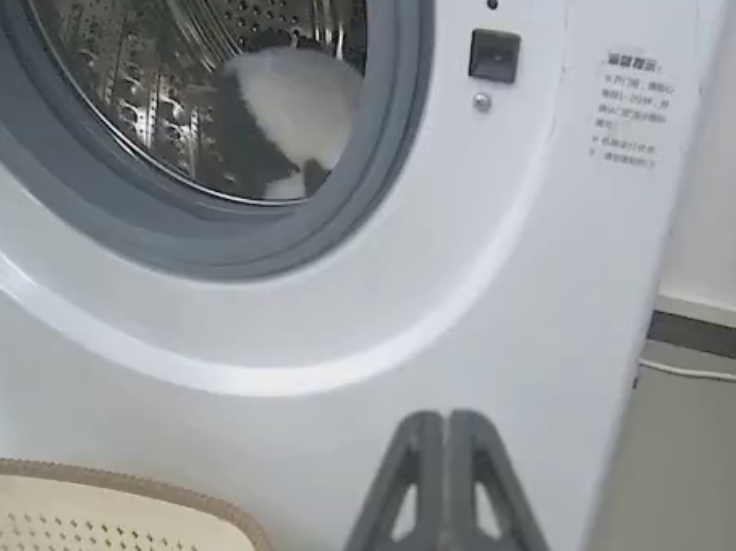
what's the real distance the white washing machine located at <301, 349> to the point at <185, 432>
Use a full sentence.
A straight line from the white washing machine located at <301, 349> to the point at <185, 432> would be 5.4 inches long.
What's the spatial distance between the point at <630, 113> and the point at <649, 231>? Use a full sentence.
The direct distance between the point at <630, 113> and the point at <649, 231> works out to 2.2 inches.
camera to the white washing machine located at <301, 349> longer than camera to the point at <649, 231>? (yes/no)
yes
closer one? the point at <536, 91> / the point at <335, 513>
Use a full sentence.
Of the two, the point at <536, 91> and the point at <335, 513>, the one nearest the camera is the point at <536, 91>.
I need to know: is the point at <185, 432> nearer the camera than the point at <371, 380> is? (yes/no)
no
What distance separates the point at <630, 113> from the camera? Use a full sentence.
From the lens, the point at <630, 113> is about 13.6 inches away.
